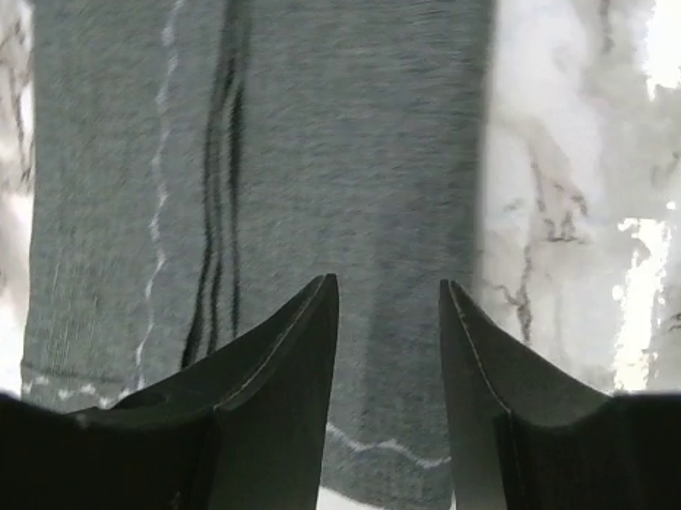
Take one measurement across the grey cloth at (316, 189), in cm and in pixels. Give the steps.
Physical span ≈ 15.7 cm
Opposite edges: (37, 189), (475, 189)
Span in the image = 475 - 37 = 438 px
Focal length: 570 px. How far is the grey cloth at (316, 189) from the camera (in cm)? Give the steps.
Depth = focal length * physical span / span in the image = 570 * 15.7 / 438 = 20.4 cm
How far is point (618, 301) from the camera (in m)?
0.19
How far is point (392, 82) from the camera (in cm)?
18.5
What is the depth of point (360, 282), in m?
0.19
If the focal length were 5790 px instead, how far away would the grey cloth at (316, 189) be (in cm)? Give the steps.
Depth = focal length * physical span / span in the image = 5790 * 15.7 / 438 = 207.5 cm
